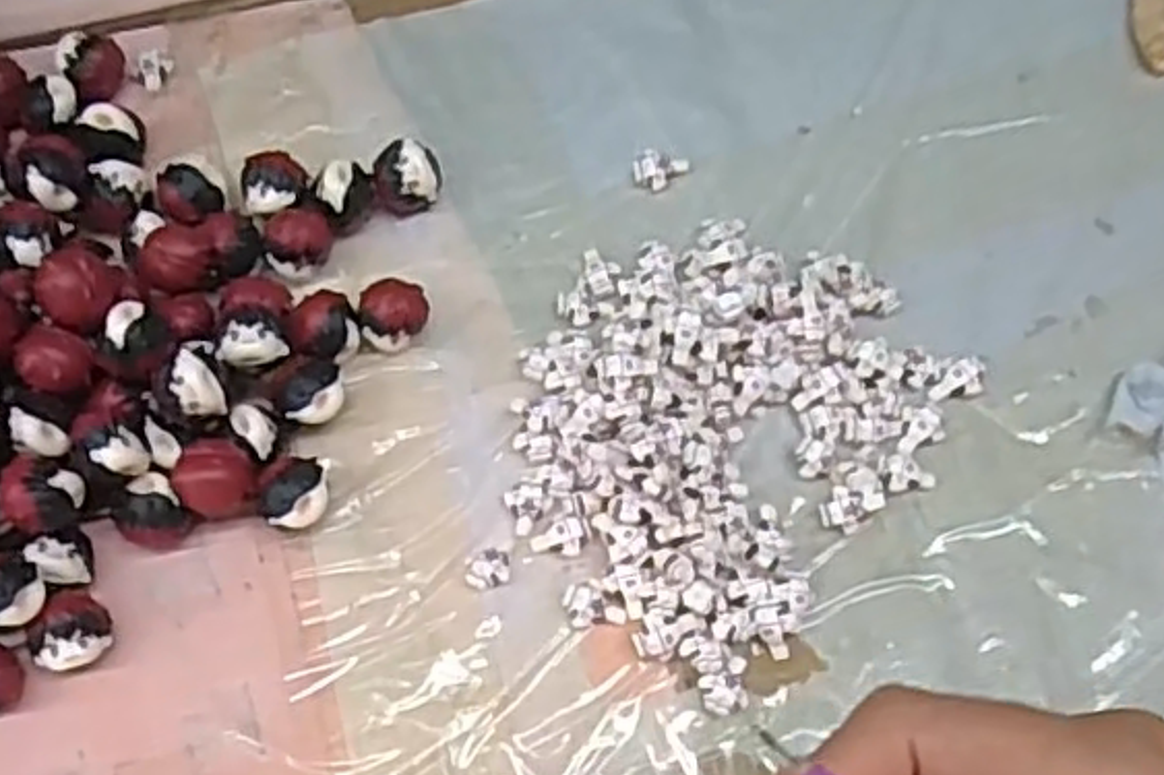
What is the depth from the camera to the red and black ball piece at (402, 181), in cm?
34.6
